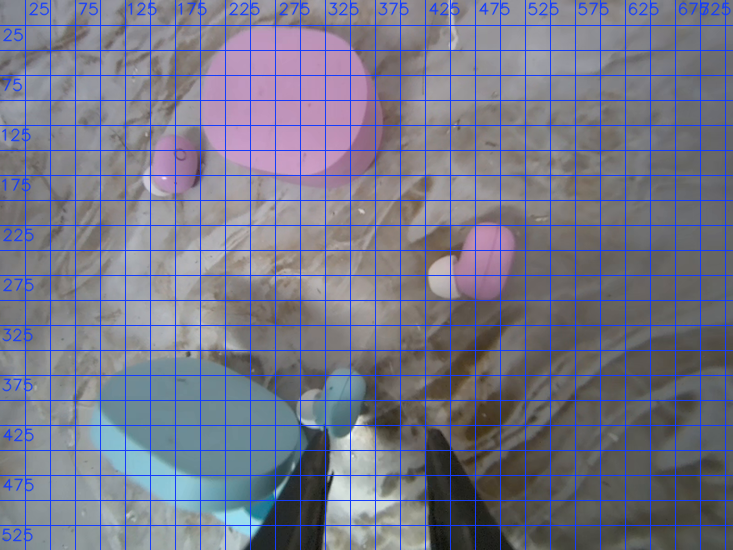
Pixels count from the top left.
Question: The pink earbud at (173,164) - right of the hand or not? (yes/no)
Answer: No

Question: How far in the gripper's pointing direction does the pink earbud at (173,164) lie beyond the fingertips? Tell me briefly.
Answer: About 6.5 cm.

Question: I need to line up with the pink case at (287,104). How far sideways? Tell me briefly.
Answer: About 2.5 cm to the left.

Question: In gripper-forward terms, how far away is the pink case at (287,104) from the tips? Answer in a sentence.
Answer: That'd be 4.0 cm.

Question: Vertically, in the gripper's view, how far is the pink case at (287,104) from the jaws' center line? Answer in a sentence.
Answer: I'd say 8.8 cm up.

